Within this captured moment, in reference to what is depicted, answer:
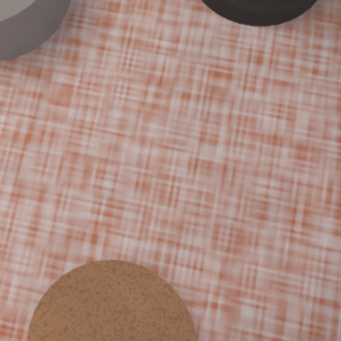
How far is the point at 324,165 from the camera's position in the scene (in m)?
0.294

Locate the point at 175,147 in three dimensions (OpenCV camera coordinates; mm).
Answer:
(2, -14, 286)

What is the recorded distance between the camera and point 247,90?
29.6 cm

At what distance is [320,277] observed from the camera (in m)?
0.284

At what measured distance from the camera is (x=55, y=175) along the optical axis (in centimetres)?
27.6

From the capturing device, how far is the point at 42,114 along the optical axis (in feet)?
0.920

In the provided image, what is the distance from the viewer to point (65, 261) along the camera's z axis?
0.882 ft

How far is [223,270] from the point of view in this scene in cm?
27.8

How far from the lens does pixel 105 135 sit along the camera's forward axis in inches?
11.13

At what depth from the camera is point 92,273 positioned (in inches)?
10.46
